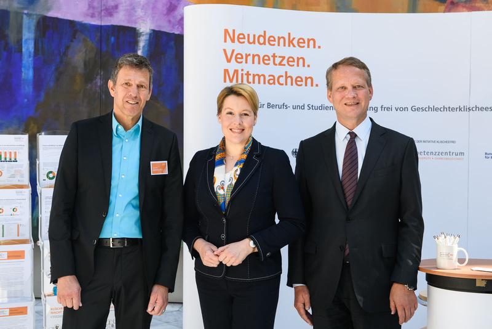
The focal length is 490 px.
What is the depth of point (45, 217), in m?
3.77
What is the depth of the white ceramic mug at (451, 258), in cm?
231.6
